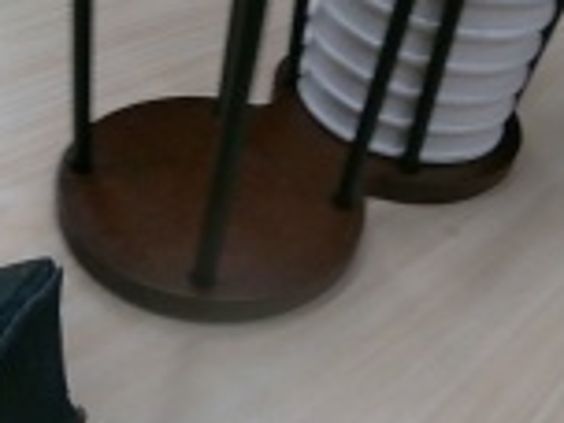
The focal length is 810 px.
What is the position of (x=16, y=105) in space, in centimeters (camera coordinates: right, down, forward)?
(-10.3, -4.1, 31.4)

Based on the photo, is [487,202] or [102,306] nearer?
[102,306]

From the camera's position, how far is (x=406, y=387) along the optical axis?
0.804ft

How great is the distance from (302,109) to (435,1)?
0.254ft

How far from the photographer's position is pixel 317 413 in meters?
0.232

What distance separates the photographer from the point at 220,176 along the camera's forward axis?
0.702 ft

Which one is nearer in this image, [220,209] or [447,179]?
[220,209]

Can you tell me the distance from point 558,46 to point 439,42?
191 mm

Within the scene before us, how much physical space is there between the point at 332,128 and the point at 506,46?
0.071m

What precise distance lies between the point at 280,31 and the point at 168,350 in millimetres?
203

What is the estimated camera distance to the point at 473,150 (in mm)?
319

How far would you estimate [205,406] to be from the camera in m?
0.228

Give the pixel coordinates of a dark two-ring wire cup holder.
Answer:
(217, 209)

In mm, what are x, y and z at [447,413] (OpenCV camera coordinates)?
(50, 61, 241)

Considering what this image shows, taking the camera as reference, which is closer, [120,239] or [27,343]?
[27,343]

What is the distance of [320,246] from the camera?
26.9 centimetres

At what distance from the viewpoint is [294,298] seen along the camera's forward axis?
0.254 meters

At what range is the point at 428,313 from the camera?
0.270m
